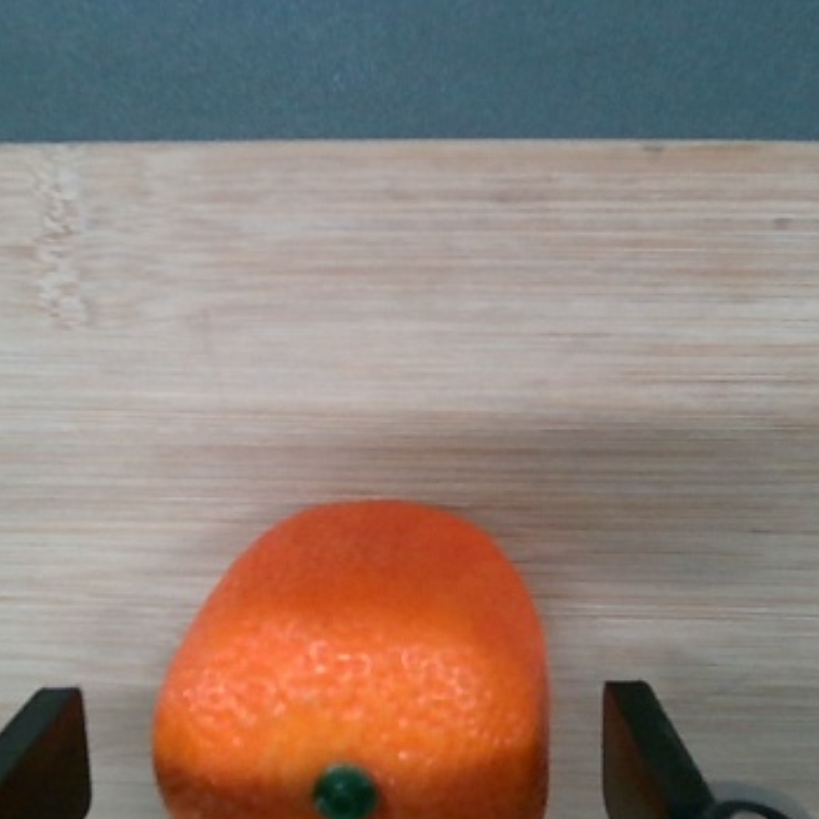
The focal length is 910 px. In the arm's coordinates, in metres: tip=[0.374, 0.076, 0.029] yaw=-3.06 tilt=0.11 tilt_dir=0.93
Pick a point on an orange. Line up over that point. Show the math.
Orange: at (350, 712)
Going straight down, the gripper lands at: (348, 745)
Error right in the image ≈ 0.005 m
Error up in the image ≈ 0.024 m
Image right, in the arm's axes = (cos(yaw), sin(yaw)) = (cos(-3.06), sin(-3.06)) = (-0.997, -0.082)
Image up, in the arm's axes = (-sin(yaw), cos(yaw)) = (0.082, -0.997)
Move = error right × image right + error up × image up = 0.005 × (-0.997, -0.082) + 0.024 × (0.082, -0.997) = (-0.003, -0.024) m
New position = tip + move = (0.374, 0.076) + (-0.003, -0.024) = (0.371, 0.052) m
Length of the move = √((-0.003)² + (-0.024)²) = 0.024 m
Lined up before the move (within 0.02 m)? 0.024 ≥ 0.02, so no
